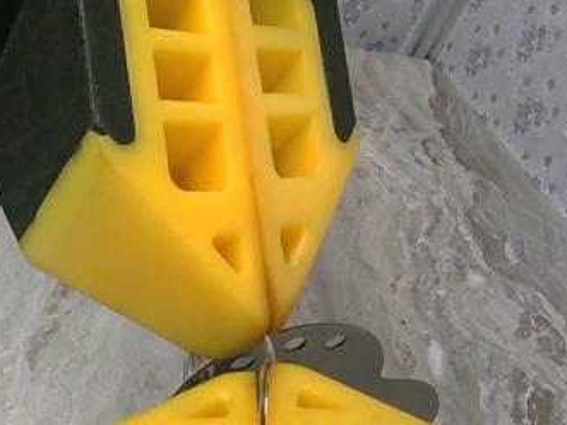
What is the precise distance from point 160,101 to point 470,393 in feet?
1.475

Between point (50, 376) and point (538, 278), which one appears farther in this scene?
point (538, 278)

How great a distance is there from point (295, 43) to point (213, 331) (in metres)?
0.050

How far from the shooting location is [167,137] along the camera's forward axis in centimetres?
9.6

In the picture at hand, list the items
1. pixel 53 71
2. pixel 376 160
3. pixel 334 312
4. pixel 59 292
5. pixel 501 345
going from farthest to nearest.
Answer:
pixel 376 160 > pixel 501 345 > pixel 334 312 > pixel 59 292 > pixel 53 71

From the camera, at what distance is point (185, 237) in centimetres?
9.3

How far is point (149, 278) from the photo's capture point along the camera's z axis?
3.95 inches

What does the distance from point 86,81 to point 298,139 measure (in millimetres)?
41

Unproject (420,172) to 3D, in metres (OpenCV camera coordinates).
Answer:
(0.137, -0.042, 0.681)

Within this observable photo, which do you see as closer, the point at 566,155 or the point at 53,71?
the point at 53,71

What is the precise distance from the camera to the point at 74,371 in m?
0.389

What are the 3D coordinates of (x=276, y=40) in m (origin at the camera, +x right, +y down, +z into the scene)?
(-0.001, -0.029, 0.111)

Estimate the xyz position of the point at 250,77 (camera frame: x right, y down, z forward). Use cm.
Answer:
(-0.5, -2.1, 10.5)

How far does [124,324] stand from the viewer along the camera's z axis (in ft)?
1.386

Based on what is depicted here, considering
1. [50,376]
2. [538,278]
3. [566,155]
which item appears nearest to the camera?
[50,376]

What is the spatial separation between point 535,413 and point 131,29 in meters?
0.487

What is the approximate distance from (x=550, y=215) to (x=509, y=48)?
231mm

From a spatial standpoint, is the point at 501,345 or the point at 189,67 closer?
the point at 189,67

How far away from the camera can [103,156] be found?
0.087 meters

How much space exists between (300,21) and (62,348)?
32.9 centimetres

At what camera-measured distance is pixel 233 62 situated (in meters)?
0.104

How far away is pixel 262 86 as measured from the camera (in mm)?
114

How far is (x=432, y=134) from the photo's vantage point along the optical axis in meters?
0.748
